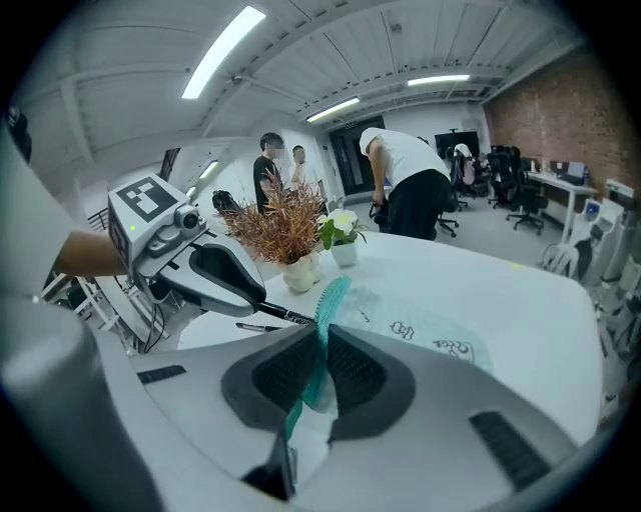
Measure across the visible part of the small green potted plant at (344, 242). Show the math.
Actual size ≈ 14.3 cm
Opposite edges: (335, 210), (351, 265)
Apparent size = √((351 − 335)² + (265 − 210)²) = 57 px
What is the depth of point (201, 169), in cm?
382.3
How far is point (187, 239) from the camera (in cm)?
13.8
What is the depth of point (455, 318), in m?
0.178
